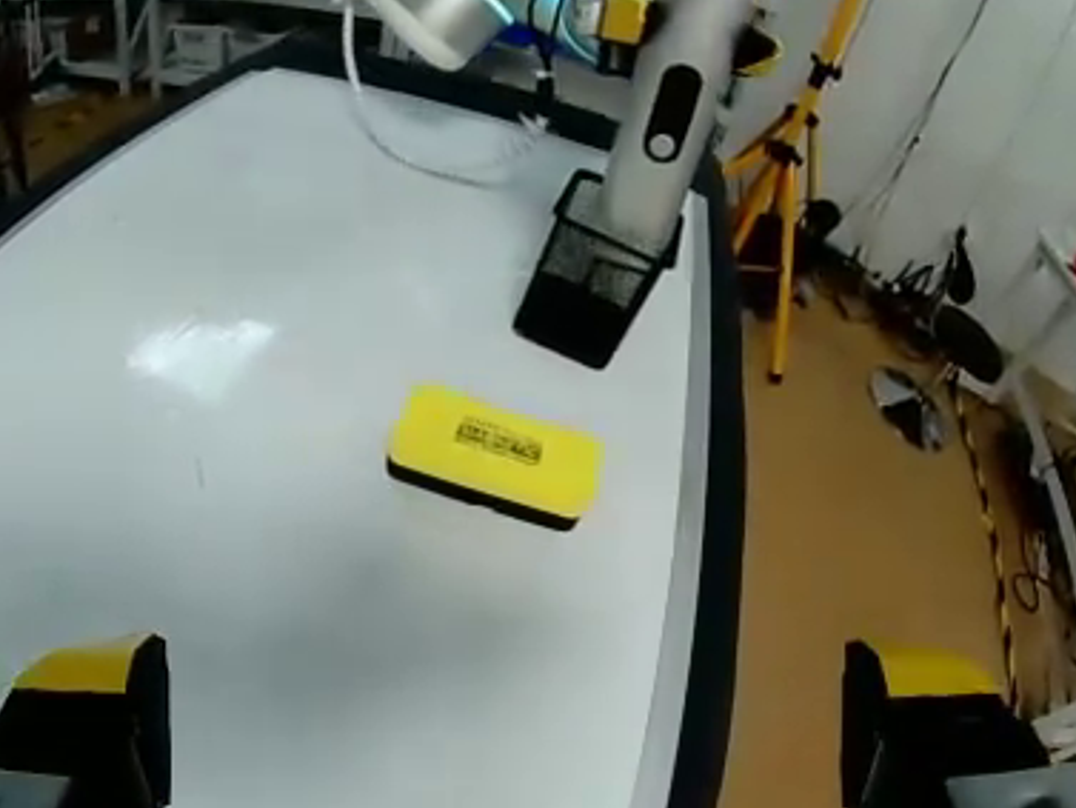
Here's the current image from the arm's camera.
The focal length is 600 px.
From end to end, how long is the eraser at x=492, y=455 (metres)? Estimated 0.108 m.
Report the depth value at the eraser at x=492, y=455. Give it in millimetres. It's 310 mm away.
